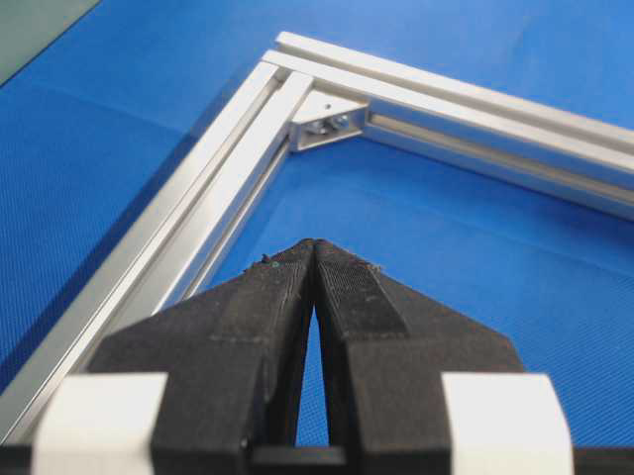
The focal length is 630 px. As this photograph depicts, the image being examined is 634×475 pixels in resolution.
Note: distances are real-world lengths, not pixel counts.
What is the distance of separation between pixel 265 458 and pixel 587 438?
0.640 ft

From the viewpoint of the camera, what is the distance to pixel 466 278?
268mm

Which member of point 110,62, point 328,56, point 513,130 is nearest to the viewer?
point 513,130

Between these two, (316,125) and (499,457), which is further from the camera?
(316,125)

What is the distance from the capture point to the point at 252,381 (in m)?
0.07

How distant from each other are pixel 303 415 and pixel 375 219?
0.330 feet

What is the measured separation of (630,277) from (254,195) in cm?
16.9

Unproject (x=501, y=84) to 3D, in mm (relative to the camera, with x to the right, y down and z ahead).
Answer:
(112, -85, 359)

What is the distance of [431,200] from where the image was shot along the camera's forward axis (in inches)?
11.65

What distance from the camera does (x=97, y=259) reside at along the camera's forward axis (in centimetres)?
26.1

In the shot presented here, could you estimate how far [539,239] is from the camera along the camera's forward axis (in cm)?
28.5

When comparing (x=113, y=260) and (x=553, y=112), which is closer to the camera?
(x=113, y=260)

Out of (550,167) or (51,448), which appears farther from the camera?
(550,167)

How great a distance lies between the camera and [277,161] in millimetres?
294

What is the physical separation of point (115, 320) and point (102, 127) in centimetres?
13.4

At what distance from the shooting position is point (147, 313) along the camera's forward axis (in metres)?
0.21

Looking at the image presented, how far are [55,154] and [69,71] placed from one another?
2.57 inches

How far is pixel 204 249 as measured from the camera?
0.24 m

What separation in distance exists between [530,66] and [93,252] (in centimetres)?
26.9

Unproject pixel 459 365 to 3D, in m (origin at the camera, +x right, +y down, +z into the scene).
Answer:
(0.018, 0.015, 0.072)

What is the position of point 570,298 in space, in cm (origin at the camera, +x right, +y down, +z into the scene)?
(11.1, 2.7, 26.5)

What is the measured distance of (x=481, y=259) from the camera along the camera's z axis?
0.901 feet

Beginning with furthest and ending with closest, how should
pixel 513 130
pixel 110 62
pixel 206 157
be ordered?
1. pixel 110 62
2. pixel 513 130
3. pixel 206 157
